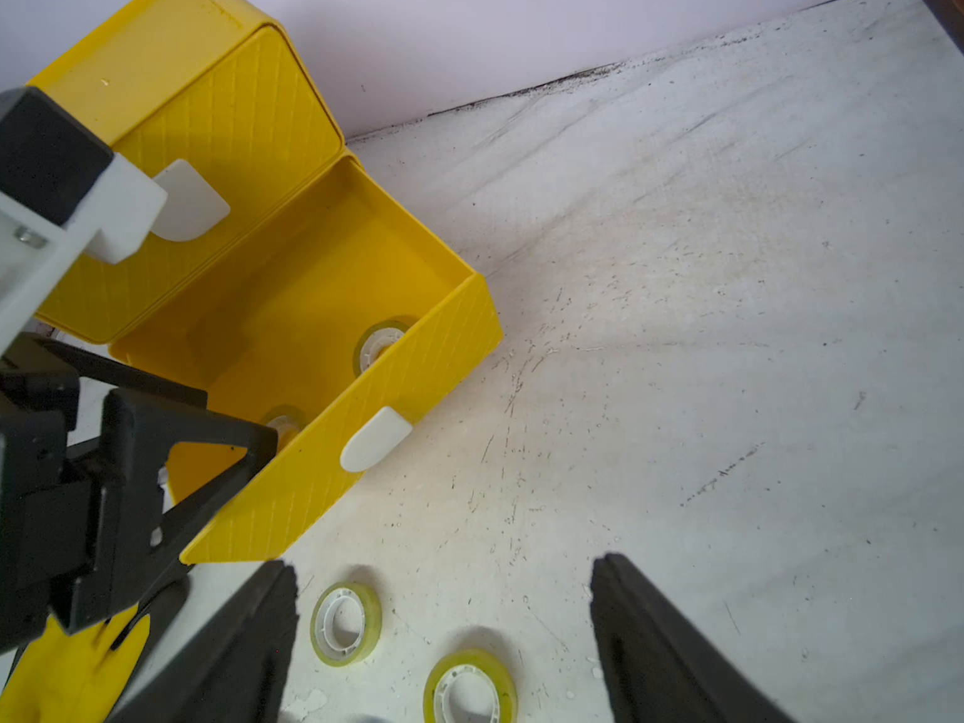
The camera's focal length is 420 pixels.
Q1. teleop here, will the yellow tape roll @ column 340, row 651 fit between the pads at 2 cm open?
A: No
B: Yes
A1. A: No

